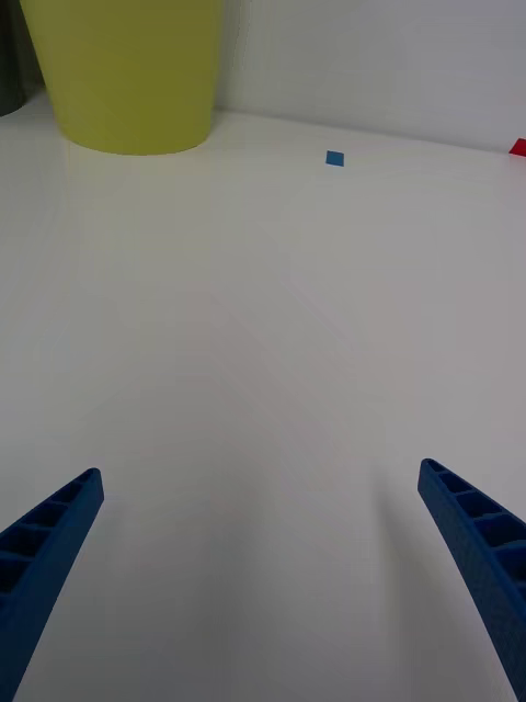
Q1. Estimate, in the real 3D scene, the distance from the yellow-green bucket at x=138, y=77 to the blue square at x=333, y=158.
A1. 210 millimetres

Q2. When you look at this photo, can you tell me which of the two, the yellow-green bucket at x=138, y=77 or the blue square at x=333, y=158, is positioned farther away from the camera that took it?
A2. the blue square

